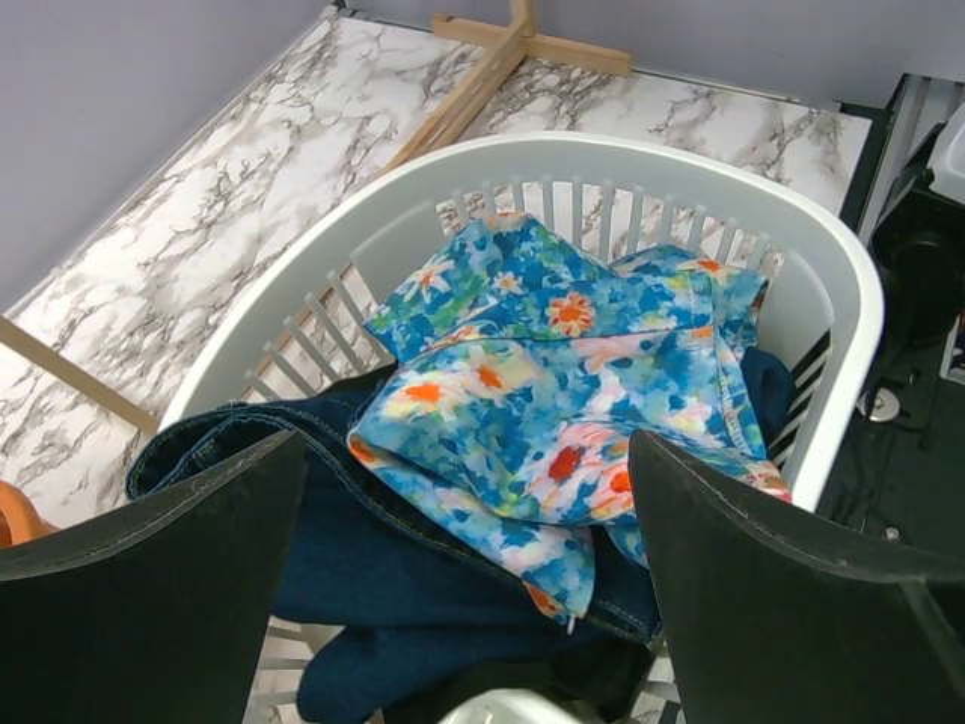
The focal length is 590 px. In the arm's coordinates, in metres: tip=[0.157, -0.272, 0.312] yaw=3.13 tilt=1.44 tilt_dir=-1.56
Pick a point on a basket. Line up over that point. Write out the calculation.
Basket: at (816, 332)
Going straight down, the gripper lands at: (525, 596)
Error right in the image ≈ 0.177 m
Error up in the image ≈ 0.138 m
Image right, in the arm's axes = (cos(yaw), sin(yaw)) = (cos(3.13), sin(3.13)) = (-1.000, 0.012)
Image up, in the arm's axes = (-sin(yaw), cos(yaw)) = (-0.012, -1.000)
Move = error right · image right + error up · image up = 0.177 · (-1.000, 0.012) + 0.138 · (-0.012, -1.000) = (-0.179, -0.136) m
New position = tip + move = (0.157, -0.272) + (-0.179, -0.136) = (-0.022, -0.408) m
Length of the move = √((-0.179)² + (-0.136)²) = 0.225 m
Lined up already (within 0.02 m)? 0.225 ≥ 0.02, so no
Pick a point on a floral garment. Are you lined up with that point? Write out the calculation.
Floral garment: at (537, 353)
Going straight down, the gripper lands at: (525, 596)
Error right in the image ≈ 0.015 m
Error up in the image ≈ 0.120 m
Image right, in the arm's axes = (cos(yaw), sin(yaw)) = (cos(3.13), sin(3.13)) = (-1.000, 0.012)
Image up, in the arm's axes = (-sin(yaw), cos(yaw)) = (-0.012, -1.000)
Move = error right · image right + error up · image up = 0.015 · (-1.000, 0.012) + 0.120 · (-0.012, -1.000) = (-0.016, -0.120) m
New position = tip + move = (0.157, -0.272) + (-0.016, -0.120) = (0.141, -0.392) m
Length of the move = √((-0.016)² + (-0.120)²) = 0.121 m
Lined up (within 0.02 m)? 0.121 ≥ 0.02, so no
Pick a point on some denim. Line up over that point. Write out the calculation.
Denim: at (427, 610)
Going straight down, the gripper lands at: (525, 596)
Error right in the image ≈ -0.052 m
Error up in the image ≈ -0.007 m
Image right, in the arm's axes = (cos(yaw), sin(yaw)) = (cos(3.13), sin(3.13)) = (-1.000, 0.012)
Image up, in the arm's axes = (-sin(yaw), cos(yaw)) = (-0.012, -1.000)
Move = error right · image right + error up · image up = -0.052 · (-1.000, 0.012) + (-0.007) · (-0.012, -1.000) = (0.052, 0.006) m
New position = tip + move = (0.157, -0.272) + (0.052, 0.006) = (0.209, -0.266) m
Length of the move = √(0.052² + 0.006²) = 0.052 m
Lined up already (within 0.02 m)? 0.052 ≥ 0.02, so no
